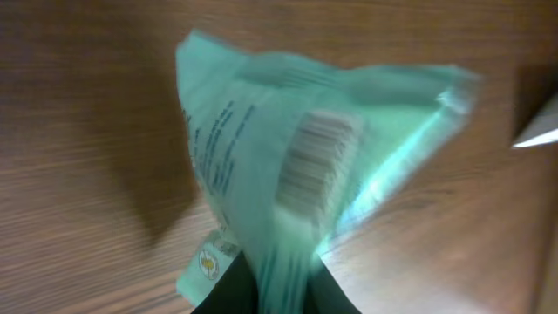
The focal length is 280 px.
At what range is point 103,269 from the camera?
135mm

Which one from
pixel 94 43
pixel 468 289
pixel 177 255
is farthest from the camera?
pixel 468 289

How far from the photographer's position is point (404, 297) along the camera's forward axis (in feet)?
0.93

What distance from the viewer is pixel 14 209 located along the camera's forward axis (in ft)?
0.37

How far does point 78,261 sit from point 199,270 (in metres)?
0.06

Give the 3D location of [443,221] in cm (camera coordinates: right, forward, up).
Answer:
(17.5, 29.5, -6.8)

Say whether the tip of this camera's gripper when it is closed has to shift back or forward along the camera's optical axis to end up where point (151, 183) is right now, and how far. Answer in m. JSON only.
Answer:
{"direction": "forward", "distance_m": 0.044}

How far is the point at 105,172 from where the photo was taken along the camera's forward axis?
128 mm

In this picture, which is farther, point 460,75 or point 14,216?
point 460,75

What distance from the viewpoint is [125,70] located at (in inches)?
4.89

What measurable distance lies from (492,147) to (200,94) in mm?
344

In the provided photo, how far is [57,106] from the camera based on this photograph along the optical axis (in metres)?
0.12

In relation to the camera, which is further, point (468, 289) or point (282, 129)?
point (468, 289)

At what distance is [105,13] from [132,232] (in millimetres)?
100

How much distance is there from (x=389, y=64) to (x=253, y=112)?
143mm

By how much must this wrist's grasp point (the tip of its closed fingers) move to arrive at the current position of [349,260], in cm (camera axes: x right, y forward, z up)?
(5.9, 13.2, -4.9)

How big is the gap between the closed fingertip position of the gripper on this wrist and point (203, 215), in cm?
7.3

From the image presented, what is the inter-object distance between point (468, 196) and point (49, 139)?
1.216 feet

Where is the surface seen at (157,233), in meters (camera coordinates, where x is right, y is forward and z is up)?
(-0.061, 0.145, -0.040)

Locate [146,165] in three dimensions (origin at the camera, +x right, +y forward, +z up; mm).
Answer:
(-63, 136, -5)

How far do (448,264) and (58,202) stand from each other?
1.201ft

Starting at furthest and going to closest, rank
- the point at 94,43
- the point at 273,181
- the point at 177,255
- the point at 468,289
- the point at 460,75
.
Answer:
the point at 468,289 > the point at 460,75 > the point at 177,255 > the point at 94,43 > the point at 273,181

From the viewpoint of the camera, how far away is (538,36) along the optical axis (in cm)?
33.1

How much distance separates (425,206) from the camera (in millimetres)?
271

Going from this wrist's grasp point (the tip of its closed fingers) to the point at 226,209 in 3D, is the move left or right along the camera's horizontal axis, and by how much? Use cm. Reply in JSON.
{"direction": "left", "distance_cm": 1.8}

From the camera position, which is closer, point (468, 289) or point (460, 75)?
point (460, 75)

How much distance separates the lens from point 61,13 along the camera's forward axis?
110mm
